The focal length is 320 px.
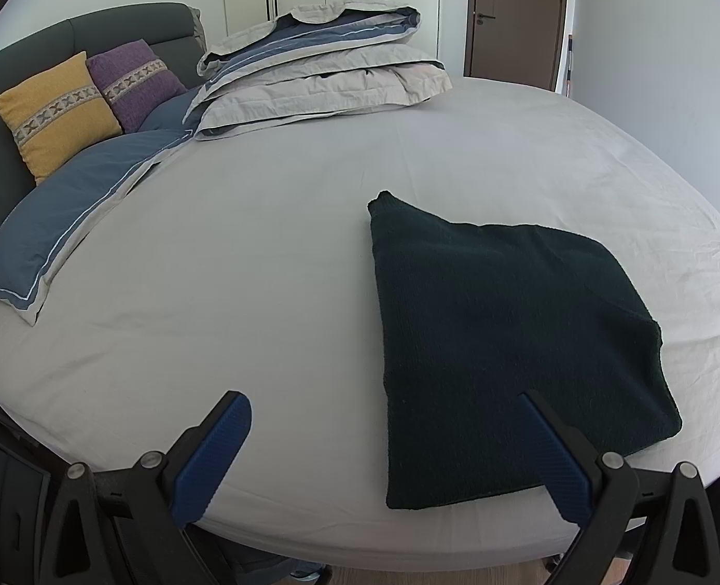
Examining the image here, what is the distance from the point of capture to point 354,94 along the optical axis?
71.3cm

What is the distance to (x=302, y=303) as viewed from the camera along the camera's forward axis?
0.32 meters

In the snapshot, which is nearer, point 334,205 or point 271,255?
point 271,255

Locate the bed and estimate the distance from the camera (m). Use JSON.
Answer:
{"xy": [224, 303], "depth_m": 0.334}

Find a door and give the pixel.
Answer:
(517, 13)

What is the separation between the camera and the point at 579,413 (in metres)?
0.19

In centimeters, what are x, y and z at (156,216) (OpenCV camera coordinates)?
(-37.4, -14.0, 49.3)

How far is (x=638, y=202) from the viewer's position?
43.5cm

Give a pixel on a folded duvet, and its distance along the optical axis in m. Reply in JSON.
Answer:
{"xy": [323, 70], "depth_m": 0.708}

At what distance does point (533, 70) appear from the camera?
197.2 centimetres

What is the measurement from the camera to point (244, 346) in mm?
295

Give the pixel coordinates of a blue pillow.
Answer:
[58, 231]

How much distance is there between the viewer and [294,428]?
0.24 m

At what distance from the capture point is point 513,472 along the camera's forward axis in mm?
175

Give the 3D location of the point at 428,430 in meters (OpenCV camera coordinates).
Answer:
(0.046, 0.094, 0.203)

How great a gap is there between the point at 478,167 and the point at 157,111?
3.551ft

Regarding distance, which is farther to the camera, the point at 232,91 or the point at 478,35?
the point at 478,35

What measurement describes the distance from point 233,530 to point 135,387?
0.17m

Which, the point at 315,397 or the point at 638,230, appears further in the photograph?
the point at 638,230

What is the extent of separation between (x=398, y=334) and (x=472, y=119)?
0.70 metres

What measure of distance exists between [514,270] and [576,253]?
8.4 centimetres

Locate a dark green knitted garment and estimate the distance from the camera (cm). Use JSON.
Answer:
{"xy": [504, 334], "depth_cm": 25.0}
